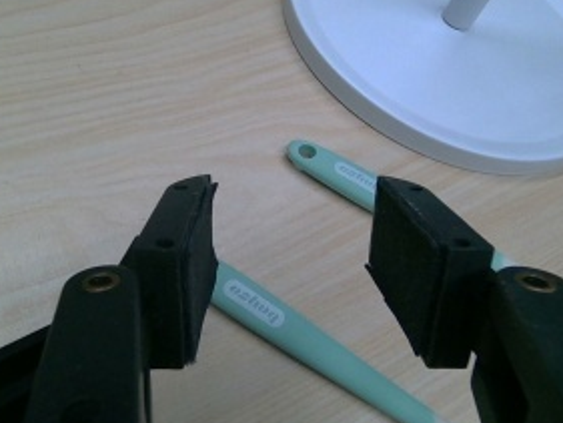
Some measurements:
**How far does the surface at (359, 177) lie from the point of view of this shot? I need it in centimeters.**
19.1 centimeters.

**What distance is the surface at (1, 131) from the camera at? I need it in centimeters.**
17.0 centimeters.

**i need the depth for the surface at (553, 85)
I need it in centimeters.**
25.7 centimeters.

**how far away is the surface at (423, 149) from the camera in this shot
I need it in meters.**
0.216 meters.

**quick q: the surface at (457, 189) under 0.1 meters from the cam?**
No.

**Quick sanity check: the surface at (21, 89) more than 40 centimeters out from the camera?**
No.

